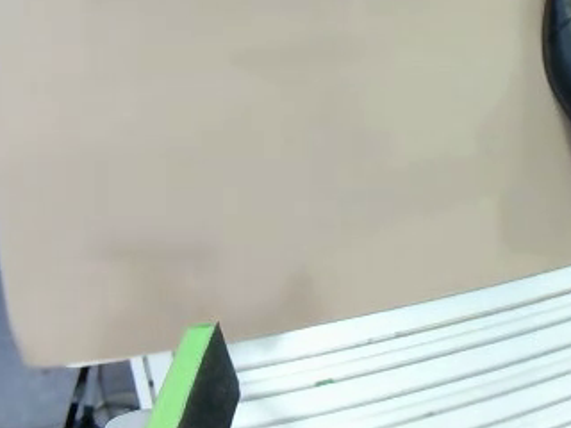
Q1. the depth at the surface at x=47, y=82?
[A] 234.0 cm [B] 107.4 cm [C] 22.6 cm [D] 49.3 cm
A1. D

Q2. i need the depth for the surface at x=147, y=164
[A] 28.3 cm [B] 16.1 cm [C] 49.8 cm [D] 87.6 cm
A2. C

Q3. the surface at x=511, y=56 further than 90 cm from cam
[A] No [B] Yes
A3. A

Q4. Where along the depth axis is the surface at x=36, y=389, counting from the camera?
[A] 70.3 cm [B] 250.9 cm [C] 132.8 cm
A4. C

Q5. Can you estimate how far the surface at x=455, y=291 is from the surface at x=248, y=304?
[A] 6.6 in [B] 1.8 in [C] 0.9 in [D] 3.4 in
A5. A

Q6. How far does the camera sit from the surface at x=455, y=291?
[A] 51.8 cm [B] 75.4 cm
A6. A

